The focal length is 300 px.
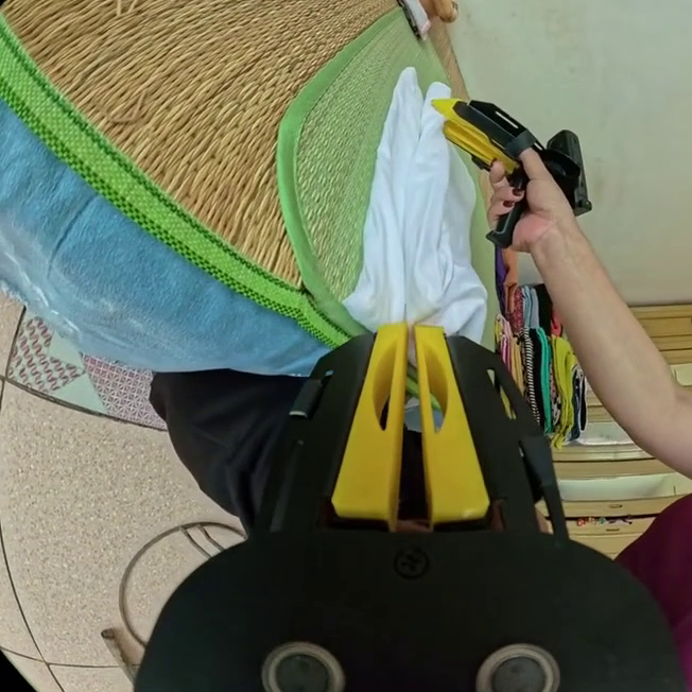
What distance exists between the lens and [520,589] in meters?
0.037

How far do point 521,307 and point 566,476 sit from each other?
137.5 centimetres

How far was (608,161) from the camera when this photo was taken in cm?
88.9

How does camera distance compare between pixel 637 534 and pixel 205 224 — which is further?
pixel 637 534

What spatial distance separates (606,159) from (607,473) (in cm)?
217.1

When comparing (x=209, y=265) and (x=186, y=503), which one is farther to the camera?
(x=186, y=503)

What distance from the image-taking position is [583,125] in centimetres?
80.1

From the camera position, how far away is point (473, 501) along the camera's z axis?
5.9 centimetres

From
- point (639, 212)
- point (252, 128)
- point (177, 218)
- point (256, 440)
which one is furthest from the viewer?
point (639, 212)

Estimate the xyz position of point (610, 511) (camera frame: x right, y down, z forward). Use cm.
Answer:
(185.6, 127.6, 140.3)

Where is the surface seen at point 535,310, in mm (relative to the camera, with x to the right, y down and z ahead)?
(1310, -247, 1784)

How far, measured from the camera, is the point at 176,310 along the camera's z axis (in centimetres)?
16.2

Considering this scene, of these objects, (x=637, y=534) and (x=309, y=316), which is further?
(x=637, y=534)

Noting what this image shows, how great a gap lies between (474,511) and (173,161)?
184mm

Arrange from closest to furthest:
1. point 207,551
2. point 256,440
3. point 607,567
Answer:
point 607,567 < point 256,440 < point 207,551

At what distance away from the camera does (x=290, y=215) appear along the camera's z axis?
0.600 ft

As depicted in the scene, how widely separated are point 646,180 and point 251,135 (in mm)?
1862

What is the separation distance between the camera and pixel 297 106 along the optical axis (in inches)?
7.35

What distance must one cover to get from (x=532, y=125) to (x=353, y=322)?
1.424 m

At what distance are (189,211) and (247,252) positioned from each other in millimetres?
41

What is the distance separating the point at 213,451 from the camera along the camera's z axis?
0.349 metres

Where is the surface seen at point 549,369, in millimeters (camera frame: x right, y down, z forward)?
(811, 105, 1012)

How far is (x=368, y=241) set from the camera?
0.849 feet
